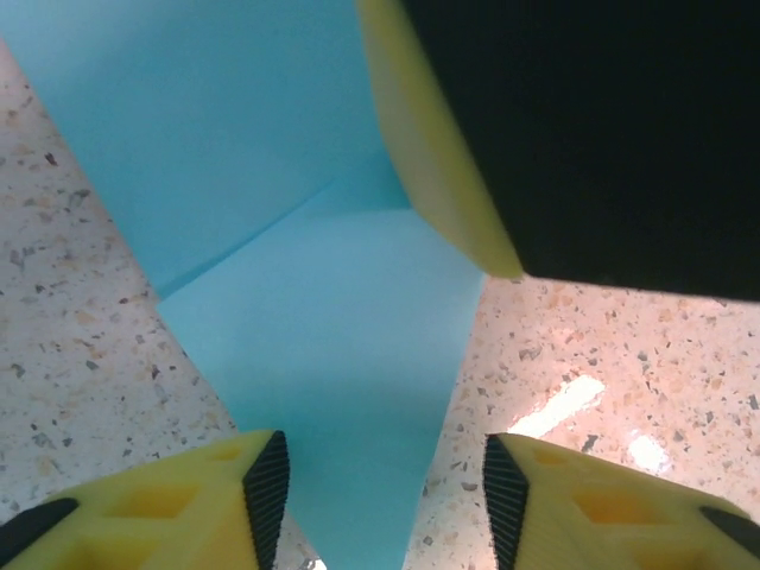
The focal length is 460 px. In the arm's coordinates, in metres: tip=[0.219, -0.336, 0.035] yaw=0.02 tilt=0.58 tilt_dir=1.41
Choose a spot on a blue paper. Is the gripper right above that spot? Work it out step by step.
Blue paper: pixel (325, 331)
Going straight down, the gripper lands at: (376, 429)
Offset right in the picture ≈ -0.014 m
Offset up in the picture ≈ 0.024 m
Picture right, in the arm's axes = (cos(yaw), sin(yaw)) = (cos(0.02), sin(0.02)) = (1.000, 0.020)
Picture up, in the arm's axes = (-sin(yaw), cos(yaw)) = (-0.020, 1.000)
Move = offset right × picture right + offset up × picture up = -0.014 × (1.000, 0.020) + 0.024 × (-0.020, 1.000) = (-0.014, 0.024) m
Target = tip + move = (0.219, -0.336) + (-0.014, 0.024) = (0.205, -0.312) m
Distance to move = √((-0.014)² + 0.024²) = 0.028 m
Lined up (within 0.02 m)? 0.028 ≥ 0.02, so no
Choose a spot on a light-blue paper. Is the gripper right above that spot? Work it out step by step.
Light-blue paper: pixel (215, 119)
Going straight down, the gripper lands at: (376, 429)
Offset right in the picture ≈ -0.042 m
Offset up in the picture ≈ 0.079 m
Picture right, in the arm's axes = (cos(yaw), sin(yaw)) = (cos(0.02), sin(0.02)) = (1.000, 0.020)
Picture up, in the arm's axes = (-sin(yaw), cos(yaw)) = (-0.020, 1.000)
Move = offset right × picture right + offset up × picture up = -0.042 × (1.000, 0.020) + 0.079 × (-0.020, 1.000) = (-0.044, 0.078) m
Target = tip + move = (0.219, -0.336) + (-0.044, 0.078) = (0.175, -0.258) m
Distance to move = √((-0.044)² + 0.078²) = 0.090 m
Lined up (within 0.02 m)? 0.090 ≥ 0.02, so no
